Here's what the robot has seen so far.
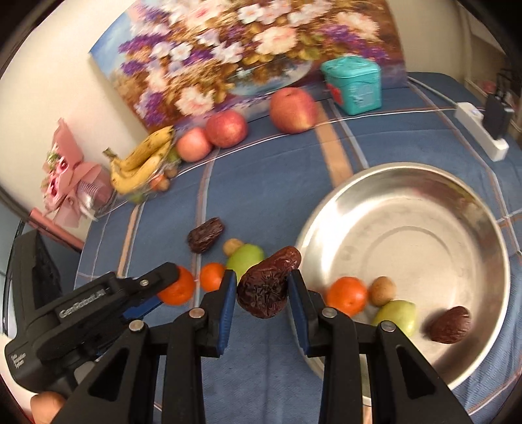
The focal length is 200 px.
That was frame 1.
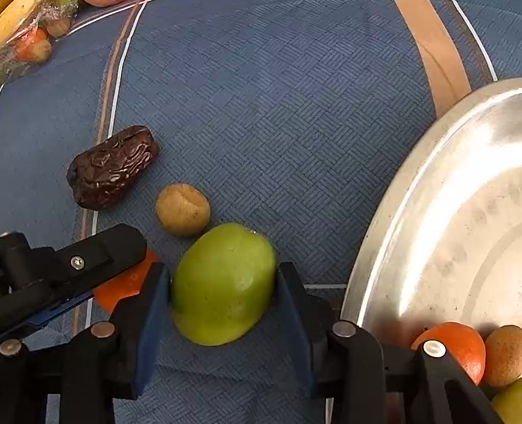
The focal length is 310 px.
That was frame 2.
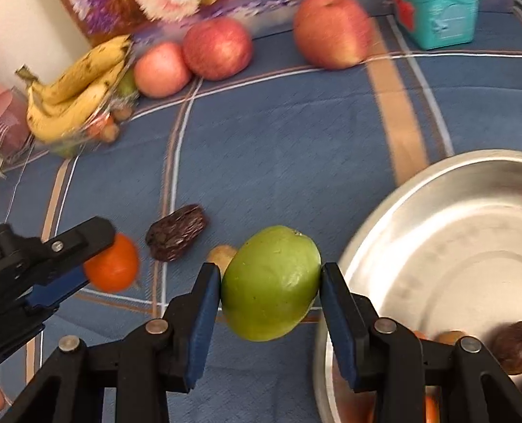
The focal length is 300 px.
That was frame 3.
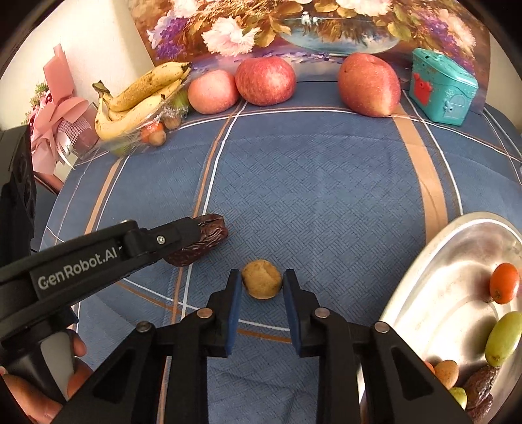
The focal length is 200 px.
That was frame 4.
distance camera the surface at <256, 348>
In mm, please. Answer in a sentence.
I'd say 123 millimeters.

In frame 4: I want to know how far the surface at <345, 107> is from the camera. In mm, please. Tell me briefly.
Estimated at 191 millimeters.

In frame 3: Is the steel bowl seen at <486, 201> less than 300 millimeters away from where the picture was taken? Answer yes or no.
Yes.

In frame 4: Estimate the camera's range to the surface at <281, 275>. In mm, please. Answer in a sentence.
It's roughly 139 millimeters from the lens.

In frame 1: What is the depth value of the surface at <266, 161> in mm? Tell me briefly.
Looks like 291 millimeters.

